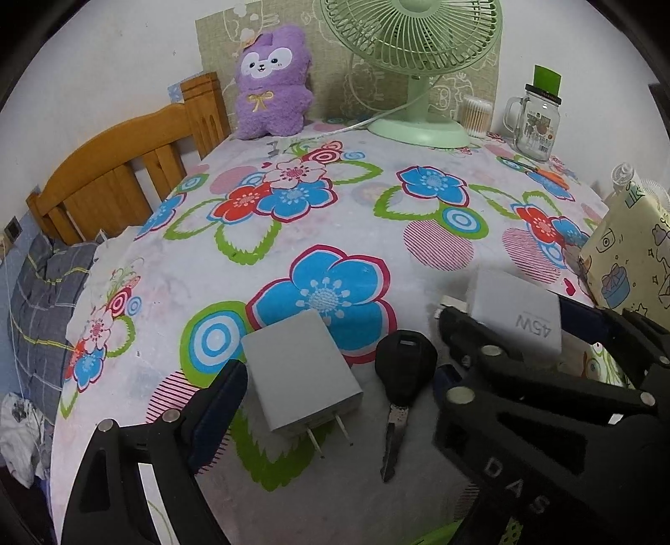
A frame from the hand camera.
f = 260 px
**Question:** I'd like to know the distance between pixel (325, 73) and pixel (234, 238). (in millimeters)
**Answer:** My estimate is 402 millimeters.

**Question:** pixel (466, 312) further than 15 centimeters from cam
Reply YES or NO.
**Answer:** NO

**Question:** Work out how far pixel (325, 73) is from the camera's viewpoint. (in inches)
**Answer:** About 13.8 inches from the camera.

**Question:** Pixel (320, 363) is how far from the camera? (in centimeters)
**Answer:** The camera is 10.1 centimeters from pixel (320, 363).

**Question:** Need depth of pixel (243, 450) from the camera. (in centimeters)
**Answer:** Looks like 9.8 centimeters.

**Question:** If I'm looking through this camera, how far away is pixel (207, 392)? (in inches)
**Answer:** 3.2 inches or so.

